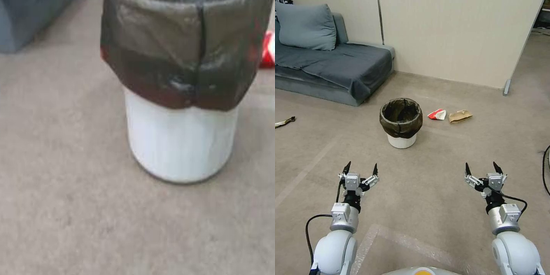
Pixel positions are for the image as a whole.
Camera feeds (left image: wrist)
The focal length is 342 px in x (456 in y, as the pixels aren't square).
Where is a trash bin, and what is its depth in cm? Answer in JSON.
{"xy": [185, 61], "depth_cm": 48.4}
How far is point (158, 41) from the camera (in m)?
0.486
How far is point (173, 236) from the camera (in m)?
0.526
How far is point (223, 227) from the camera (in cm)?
52.9
